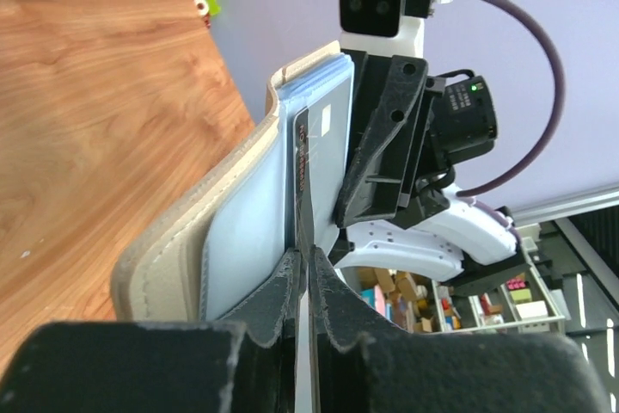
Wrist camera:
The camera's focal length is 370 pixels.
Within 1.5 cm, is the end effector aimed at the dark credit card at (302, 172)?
no
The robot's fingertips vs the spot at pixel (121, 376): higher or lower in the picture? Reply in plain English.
In the picture, the robot's fingertips appear higher than the spot at pixel (121, 376).
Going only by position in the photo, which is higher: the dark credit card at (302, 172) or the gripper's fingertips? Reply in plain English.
The dark credit card at (302, 172) is higher in the photo.
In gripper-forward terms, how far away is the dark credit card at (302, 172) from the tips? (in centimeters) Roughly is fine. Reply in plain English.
Depth-wise, along the approach, the dark credit card at (302, 172) lies in front of the fingers by 1 cm.
